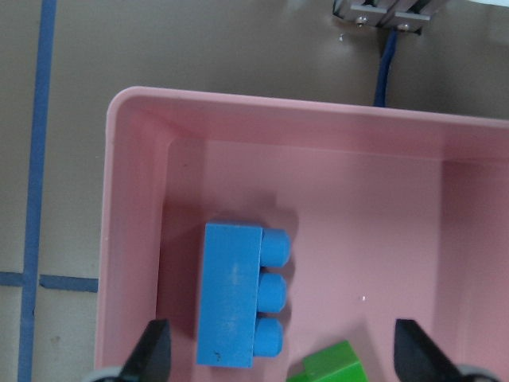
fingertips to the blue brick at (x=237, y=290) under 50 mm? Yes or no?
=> no
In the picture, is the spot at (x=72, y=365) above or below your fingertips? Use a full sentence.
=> In the picture, the spot at (x=72, y=365) is below the fingertips.
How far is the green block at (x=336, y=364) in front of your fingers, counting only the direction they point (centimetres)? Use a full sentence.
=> Moving straight along its axis, the tool tip reaches the level of the green block at (x=336, y=364) after 12.4 cm.
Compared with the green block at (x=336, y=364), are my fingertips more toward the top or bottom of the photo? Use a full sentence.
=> The fingertips are closer to the top edge than the green block at (x=336, y=364).
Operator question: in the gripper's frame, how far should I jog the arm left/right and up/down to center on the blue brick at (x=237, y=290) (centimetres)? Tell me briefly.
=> You'd move 2.7 cm to the left and 2.5 cm down.
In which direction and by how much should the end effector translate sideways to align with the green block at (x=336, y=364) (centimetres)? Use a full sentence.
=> The lateral move that lines the hand up with the green block at (x=336, y=364) is 5.0 cm to the right.
